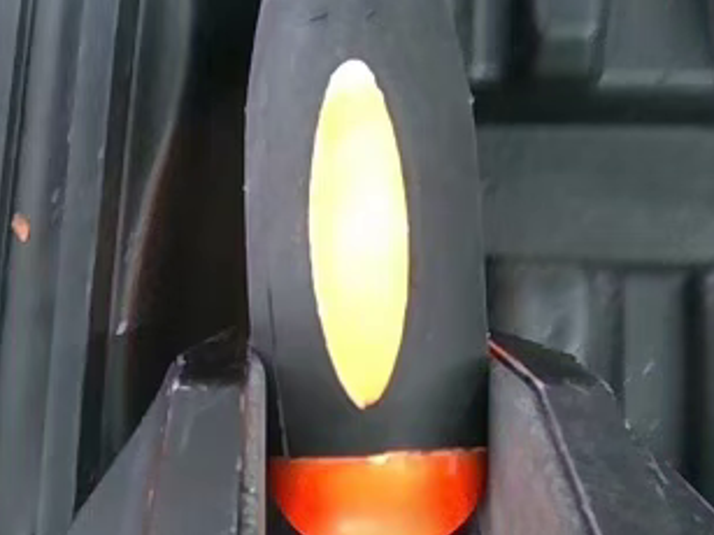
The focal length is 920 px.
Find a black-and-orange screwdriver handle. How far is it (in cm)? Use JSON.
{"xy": [361, 138], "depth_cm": 8.4}
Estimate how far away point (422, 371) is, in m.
0.084
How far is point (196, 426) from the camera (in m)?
0.075
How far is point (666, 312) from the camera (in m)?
0.104
